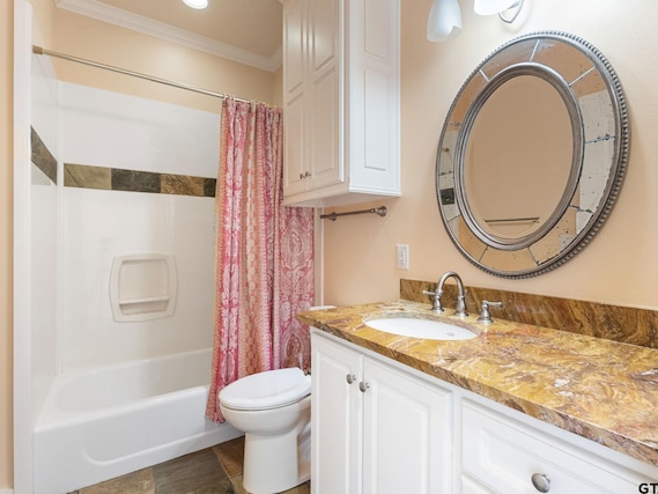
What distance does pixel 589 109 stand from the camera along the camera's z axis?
102 centimetres

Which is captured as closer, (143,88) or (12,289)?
(12,289)

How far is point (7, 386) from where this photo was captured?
1.43m

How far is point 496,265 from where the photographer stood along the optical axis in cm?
124

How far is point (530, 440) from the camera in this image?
63 centimetres

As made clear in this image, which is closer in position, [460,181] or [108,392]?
[460,181]

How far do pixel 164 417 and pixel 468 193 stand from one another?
191 cm

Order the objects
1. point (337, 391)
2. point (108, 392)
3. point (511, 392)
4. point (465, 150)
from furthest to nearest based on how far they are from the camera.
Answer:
point (108, 392) → point (465, 150) → point (337, 391) → point (511, 392)

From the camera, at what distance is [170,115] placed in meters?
2.47

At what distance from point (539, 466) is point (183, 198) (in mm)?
2565

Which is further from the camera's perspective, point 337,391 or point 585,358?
point 337,391

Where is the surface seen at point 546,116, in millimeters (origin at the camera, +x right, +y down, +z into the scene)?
(735, -443, 1126)

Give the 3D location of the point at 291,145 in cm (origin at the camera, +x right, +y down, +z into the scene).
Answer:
(-22, -59, 192)

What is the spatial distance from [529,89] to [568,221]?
19.2 inches

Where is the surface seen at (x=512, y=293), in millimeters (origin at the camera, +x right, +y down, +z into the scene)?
(662, 166, 1198)

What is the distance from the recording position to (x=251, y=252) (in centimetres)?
196

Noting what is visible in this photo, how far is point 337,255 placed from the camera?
6.94 feet

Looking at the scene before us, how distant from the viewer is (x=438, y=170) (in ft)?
4.76

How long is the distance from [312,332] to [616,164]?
1.11 metres

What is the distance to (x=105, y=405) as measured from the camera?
217 centimetres

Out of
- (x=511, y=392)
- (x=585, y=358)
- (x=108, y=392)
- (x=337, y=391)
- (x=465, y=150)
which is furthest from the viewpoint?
(x=108, y=392)

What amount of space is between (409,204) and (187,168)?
71.3 inches

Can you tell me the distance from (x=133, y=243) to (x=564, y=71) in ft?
8.43
